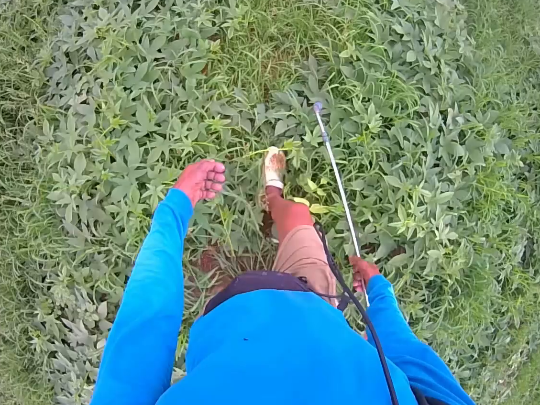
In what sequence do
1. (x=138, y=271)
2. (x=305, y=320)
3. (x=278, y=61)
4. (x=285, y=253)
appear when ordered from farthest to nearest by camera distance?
1. (x=278, y=61)
2. (x=285, y=253)
3. (x=138, y=271)
4. (x=305, y=320)

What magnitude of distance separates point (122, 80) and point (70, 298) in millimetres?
944

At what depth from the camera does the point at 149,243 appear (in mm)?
472

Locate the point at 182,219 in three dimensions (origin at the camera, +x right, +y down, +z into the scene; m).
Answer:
(-0.166, 0.033, 0.544)

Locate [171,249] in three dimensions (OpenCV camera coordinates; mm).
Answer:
(-171, 82, 484)

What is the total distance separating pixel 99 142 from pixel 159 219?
0.615m

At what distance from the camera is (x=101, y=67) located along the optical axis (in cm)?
91.7

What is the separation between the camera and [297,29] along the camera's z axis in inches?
47.85

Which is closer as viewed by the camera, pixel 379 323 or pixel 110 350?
pixel 110 350

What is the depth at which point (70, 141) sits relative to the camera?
0.867 meters

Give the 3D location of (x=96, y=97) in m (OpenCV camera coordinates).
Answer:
(-0.693, -0.426, 0.981)

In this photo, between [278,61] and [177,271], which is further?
[278,61]

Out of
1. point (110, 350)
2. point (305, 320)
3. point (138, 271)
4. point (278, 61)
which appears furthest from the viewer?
point (278, 61)

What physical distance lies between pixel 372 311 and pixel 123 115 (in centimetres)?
104.3

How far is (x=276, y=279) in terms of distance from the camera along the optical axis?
1.891 ft

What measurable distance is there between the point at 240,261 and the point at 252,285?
0.738 meters

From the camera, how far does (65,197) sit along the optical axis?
2.870ft

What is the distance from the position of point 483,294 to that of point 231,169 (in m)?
1.268

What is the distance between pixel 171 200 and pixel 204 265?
88.7 centimetres

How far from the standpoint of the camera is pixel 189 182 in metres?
0.559

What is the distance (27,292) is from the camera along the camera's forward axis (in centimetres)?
100.4

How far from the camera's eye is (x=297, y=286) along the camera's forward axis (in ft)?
1.901

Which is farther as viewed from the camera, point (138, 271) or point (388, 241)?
point (388, 241)
